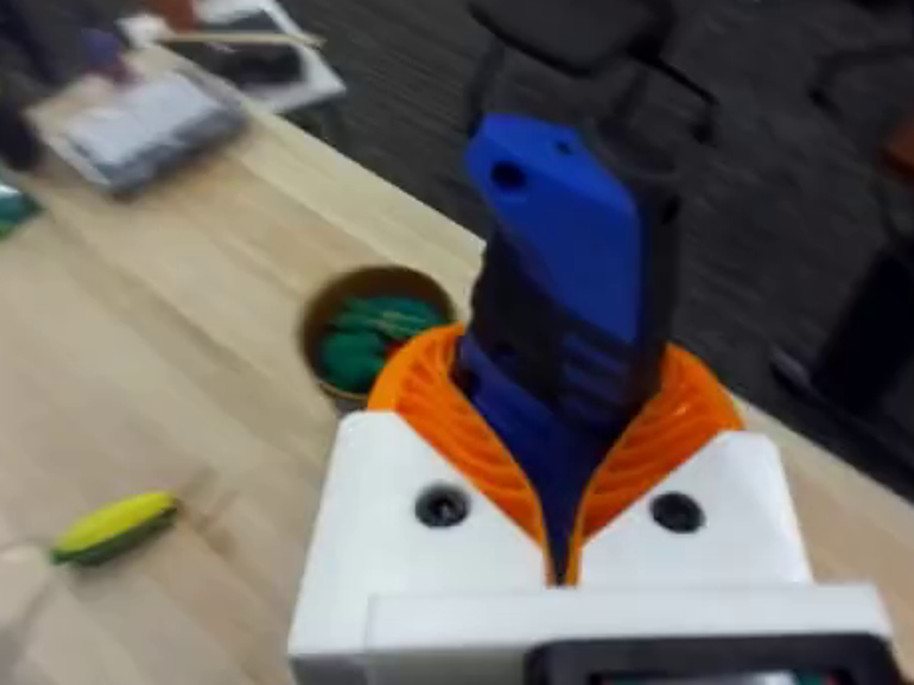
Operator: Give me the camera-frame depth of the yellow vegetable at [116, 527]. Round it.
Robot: 58 centimeters
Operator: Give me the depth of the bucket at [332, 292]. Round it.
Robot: 66 centimeters
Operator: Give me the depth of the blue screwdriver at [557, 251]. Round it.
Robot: 15 centimeters
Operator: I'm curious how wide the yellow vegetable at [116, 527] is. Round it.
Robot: 4 centimeters
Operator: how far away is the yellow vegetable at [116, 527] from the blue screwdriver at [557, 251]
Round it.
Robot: 57 centimeters
